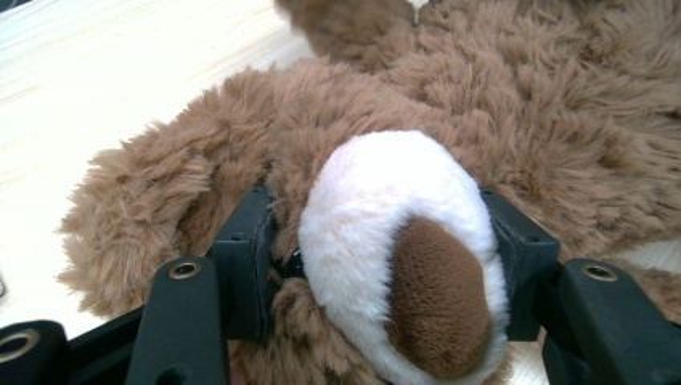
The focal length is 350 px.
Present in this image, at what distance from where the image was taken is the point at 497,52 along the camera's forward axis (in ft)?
0.506

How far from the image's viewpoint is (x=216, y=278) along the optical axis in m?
0.068

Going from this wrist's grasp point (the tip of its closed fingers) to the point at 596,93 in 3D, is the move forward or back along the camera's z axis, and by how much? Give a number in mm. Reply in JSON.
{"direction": "forward", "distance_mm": 23}

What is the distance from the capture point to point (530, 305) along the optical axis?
0.251 feet

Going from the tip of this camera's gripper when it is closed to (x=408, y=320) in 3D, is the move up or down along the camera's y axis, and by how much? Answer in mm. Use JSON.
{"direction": "down", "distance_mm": 19}

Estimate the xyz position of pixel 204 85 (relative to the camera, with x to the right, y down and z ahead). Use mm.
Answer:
(-94, -74, 240)

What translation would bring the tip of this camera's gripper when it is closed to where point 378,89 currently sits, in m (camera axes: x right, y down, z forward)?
(0.003, -0.043, 0.005)

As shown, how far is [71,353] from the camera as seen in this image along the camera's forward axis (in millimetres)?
60

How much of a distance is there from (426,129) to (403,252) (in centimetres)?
4.9

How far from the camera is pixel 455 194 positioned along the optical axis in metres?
0.082

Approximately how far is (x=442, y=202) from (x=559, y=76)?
0.105 meters

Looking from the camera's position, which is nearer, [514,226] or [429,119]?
[514,226]

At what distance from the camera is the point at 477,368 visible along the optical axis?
0.237 feet

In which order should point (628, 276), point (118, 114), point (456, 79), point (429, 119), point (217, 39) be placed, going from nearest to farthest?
point (628, 276)
point (429, 119)
point (456, 79)
point (118, 114)
point (217, 39)

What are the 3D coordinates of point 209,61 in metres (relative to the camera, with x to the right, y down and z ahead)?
(-0.095, -0.095, 0.253)

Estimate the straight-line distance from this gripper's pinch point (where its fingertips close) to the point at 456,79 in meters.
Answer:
0.072

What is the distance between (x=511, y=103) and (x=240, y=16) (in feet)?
0.760

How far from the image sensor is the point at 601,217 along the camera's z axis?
0.124m

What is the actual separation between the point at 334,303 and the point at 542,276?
0.046 metres

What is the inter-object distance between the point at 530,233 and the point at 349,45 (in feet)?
0.491

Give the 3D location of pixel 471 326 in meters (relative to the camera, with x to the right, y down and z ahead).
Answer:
(0.026, 0.027, 0.069)

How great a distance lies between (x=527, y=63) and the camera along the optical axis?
0.483 feet

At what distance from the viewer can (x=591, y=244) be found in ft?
0.417

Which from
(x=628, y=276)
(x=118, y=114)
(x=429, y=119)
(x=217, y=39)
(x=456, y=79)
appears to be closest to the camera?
(x=628, y=276)

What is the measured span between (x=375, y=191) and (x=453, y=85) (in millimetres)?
83

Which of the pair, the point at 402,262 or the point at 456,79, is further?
the point at 456,79

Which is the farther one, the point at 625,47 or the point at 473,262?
the point at 625,47
